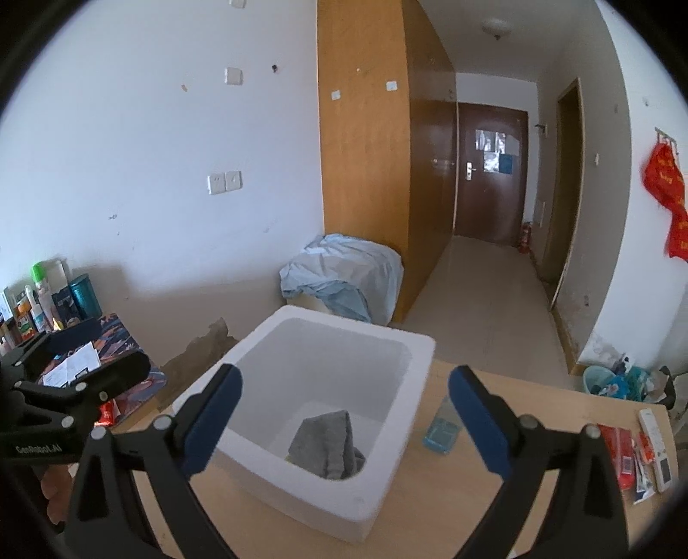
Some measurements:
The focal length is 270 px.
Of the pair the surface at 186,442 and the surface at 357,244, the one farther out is the surface at 357,244.
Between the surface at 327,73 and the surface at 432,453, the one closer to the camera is the surface at 432,453.
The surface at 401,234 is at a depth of 1.5 m.
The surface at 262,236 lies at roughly 1.3 m from the camera.
